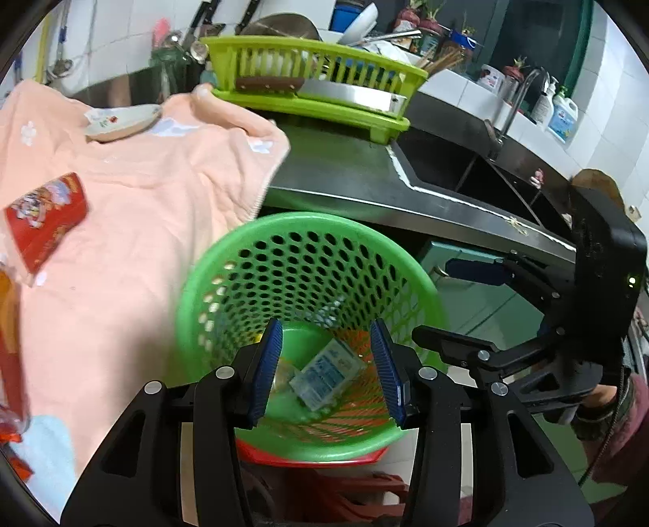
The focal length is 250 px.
Looking through the camera, the sink at (479, 178) is about 68.3 centimeters away.
The camera is separated from the point at (193, 155) by 27.8 centimeters.
The point at (460, 337) has a depth from the camera of 12.7 centimeters.
The estimated depth of the point at (184, 281) from the camera is 20.7 centimeters.
Between the point at (463, 419) and the point at (242, 161), the one closer to the camera is the point at (463, 419).
The camera depth at the point at (303, 402) is 35.9 centimeters.
The estimated depth of the point at (442, 351) from the camera is 12.8 centimeters.
